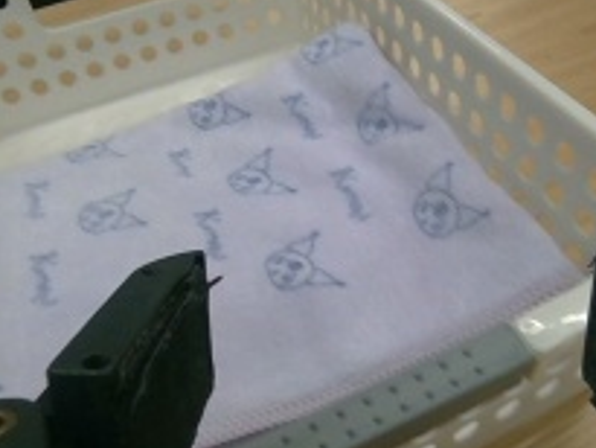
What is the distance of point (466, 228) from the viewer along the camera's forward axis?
217 millimetres

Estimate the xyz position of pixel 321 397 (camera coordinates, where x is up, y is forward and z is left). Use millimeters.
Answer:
(-52, 188, -7)

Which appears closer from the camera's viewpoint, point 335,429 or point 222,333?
point 335,429

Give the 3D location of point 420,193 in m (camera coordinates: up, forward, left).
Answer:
(0.011, 0.234, -0.046)

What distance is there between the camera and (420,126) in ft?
0.823

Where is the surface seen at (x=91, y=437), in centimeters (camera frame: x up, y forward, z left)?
(-2.4, 7.0, 2.3)

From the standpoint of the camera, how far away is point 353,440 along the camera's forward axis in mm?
122

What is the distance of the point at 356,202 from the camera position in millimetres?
242

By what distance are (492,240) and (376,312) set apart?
4.6cm

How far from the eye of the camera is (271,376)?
7.75 inches

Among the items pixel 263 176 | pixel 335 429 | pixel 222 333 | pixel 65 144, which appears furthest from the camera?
pixel 65 144

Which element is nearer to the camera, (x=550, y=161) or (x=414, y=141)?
(x=550, y=161)

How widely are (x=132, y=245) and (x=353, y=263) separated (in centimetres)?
8.2

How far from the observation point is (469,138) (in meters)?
0.241

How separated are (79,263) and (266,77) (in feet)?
0.385

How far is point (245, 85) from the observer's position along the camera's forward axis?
0.289 meters

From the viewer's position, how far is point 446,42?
0.773ft

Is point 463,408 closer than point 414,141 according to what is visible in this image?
Yes

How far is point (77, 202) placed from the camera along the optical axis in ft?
0.851

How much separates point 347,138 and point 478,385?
6.17 inches

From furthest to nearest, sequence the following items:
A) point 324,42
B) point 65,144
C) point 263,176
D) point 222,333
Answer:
point 65,144 > point 324,42 > point 263,176 > point 222,333

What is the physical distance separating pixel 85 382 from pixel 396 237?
17.1 cm

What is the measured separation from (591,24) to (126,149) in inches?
10.96
